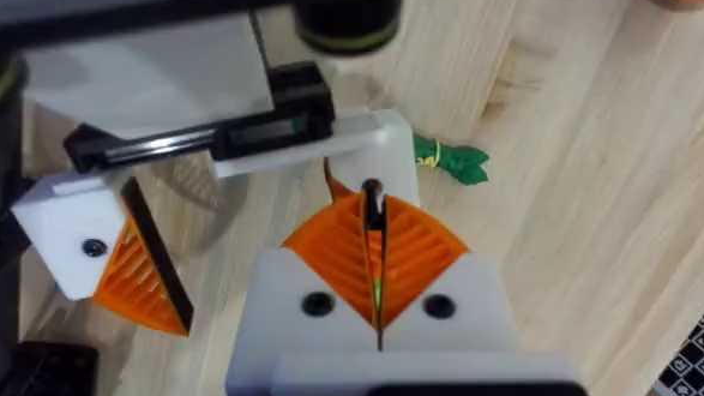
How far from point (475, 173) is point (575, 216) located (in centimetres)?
15.0

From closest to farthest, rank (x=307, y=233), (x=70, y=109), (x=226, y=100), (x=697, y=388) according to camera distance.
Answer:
1. (x=70, y=109)
2. (x=226, y=100)
3. (x=307, y=233)
4. (x=697, y=388)

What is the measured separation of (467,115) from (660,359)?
1.542ft

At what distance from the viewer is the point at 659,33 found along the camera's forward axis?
388 millimetres

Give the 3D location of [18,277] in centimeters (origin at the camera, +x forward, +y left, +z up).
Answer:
(39.3, 29.0, -7.0)

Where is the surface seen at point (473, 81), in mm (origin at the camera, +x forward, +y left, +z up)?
(381, -106, 103)

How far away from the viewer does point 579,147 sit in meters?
0.42

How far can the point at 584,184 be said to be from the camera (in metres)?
0.44

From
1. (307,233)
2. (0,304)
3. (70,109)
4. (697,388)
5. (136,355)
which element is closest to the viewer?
(70,109)

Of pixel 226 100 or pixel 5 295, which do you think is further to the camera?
pixel 5 295

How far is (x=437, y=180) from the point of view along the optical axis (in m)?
0.42

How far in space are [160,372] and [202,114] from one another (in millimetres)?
400

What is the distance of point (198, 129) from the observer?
167mm

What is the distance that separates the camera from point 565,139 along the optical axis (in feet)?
1.37

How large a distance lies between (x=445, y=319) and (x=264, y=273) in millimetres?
63

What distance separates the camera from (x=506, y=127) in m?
0.41

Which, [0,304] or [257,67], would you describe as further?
[0,304]

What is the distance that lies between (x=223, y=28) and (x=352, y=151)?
0.10m

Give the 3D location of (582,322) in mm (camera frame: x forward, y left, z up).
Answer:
(528, -282, -152)

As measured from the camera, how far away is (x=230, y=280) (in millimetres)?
429

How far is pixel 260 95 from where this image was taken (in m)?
0.15

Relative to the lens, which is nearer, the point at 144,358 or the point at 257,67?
the point at 257,67

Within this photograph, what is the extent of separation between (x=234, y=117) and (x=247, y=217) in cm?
24.9
